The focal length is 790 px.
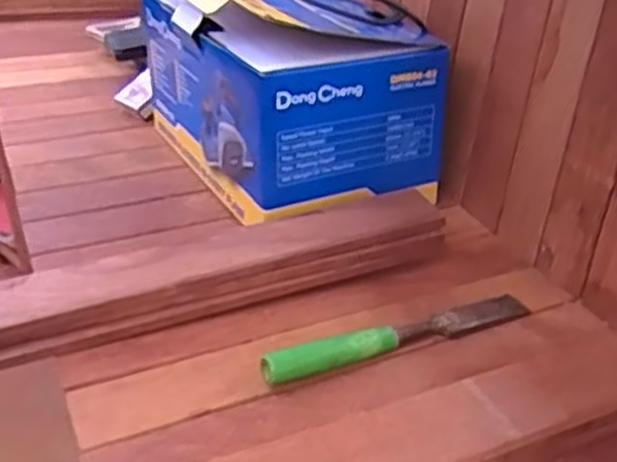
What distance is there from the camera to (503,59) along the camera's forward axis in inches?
29.52

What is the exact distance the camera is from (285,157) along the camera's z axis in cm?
72.9

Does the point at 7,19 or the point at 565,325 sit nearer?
the point at 565,325

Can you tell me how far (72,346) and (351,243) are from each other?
23.4 centimetres

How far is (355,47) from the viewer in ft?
2.347

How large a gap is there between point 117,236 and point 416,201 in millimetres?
285

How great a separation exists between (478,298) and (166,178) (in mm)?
392

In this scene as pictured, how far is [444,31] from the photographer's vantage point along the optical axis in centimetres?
82.2

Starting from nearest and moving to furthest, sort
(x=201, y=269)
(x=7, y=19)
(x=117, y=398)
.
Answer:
(x=117, y=398), (x=201, y=269), (x=7, y=19)

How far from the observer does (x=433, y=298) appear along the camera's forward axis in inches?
27.38

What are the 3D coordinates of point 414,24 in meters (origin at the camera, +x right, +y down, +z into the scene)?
(0.104, -0.204, 0.768)

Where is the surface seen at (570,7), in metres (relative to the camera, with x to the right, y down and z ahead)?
(0.230, -0.198, 0.668)

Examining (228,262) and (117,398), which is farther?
(228,262)

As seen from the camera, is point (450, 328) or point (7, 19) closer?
point (450, 328)

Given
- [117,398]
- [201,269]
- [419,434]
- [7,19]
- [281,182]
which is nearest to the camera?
[419,434]

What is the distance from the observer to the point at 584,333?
2.083 ft

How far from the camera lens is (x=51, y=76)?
1160 mm

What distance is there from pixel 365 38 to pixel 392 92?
0.187 feet

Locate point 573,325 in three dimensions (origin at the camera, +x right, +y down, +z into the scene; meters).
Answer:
(0.226, 0.081, 0.653)

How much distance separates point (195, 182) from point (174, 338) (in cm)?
28.0

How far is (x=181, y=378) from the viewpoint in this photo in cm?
61.1

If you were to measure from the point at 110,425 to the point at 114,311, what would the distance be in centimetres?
10.3

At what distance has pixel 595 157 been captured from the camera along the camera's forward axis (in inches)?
25.63
